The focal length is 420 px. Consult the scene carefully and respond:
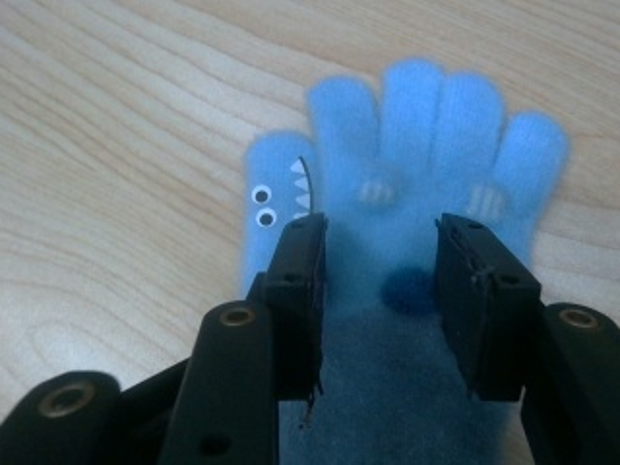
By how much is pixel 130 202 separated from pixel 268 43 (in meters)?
0.068

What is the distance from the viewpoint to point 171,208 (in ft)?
0.412

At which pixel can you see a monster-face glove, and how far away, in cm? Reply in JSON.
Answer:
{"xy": [434, 124], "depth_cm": 11.7}

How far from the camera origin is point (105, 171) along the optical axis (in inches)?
5.19

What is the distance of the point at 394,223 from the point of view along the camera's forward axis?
94 millimetres

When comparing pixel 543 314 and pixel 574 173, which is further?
pixel 574 173

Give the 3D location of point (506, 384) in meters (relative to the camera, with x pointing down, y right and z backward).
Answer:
(0.027, 0.035, -0.071)

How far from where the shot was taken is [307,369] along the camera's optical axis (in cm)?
7.6

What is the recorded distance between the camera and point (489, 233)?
8.3cm

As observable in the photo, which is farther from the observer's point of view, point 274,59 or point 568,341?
point 274,59

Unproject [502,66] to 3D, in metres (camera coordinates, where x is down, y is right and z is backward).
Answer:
(-0.053, 0.062, -0.131)

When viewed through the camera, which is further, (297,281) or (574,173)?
(574,173)

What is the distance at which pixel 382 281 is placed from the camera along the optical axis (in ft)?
0.291

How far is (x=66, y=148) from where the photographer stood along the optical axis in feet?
0.446

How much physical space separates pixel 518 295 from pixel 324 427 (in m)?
0.045

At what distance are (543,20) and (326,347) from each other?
0.427 ft

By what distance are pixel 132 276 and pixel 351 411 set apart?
72 mm

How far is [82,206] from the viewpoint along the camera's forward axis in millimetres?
129
